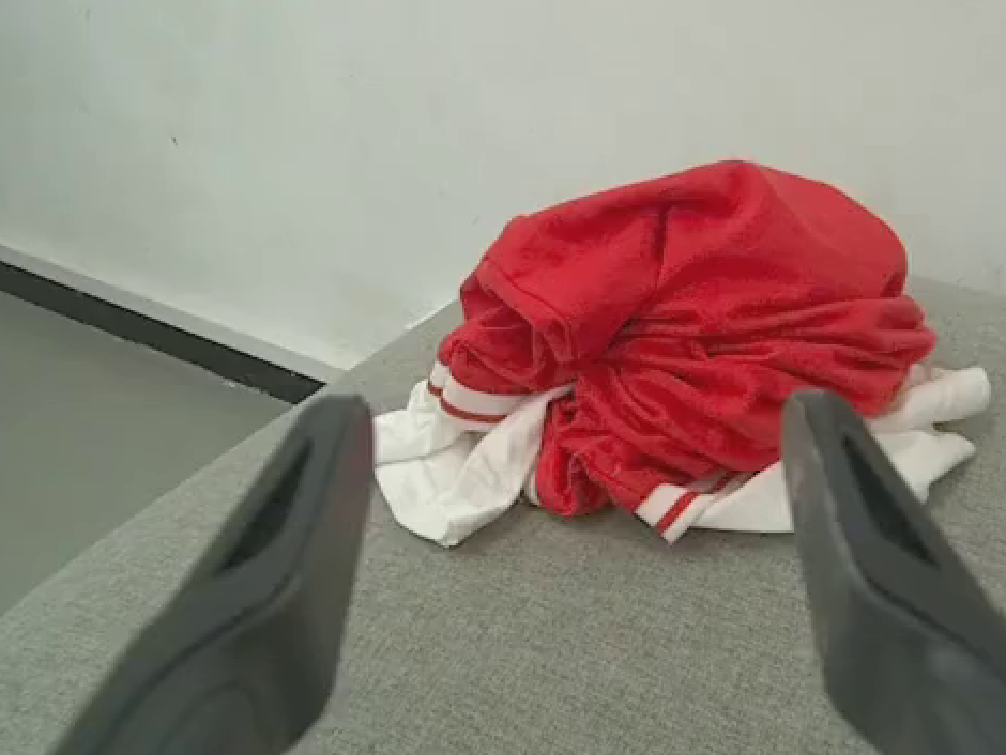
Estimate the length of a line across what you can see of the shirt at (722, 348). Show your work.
Actual size ≈ 18.1 cm
Endpoints: (428, 367), (935, 336)
Apparent size = √((935 − 428)² + (367 − 336)²) = 508 px
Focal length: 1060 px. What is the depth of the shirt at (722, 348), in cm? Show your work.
Depth = focal length × actual size ÷ apparent size = 1060 × 18.1 ÷ 508 = 37.8 cm
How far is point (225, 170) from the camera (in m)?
1.038
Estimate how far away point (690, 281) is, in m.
0.353
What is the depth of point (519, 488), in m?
0.359
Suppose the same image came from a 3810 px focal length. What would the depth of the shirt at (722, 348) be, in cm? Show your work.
Depth = focal length × actual size ÷ apparent size = 3810 × 18.1 ÷ 508 = 135.8 cm
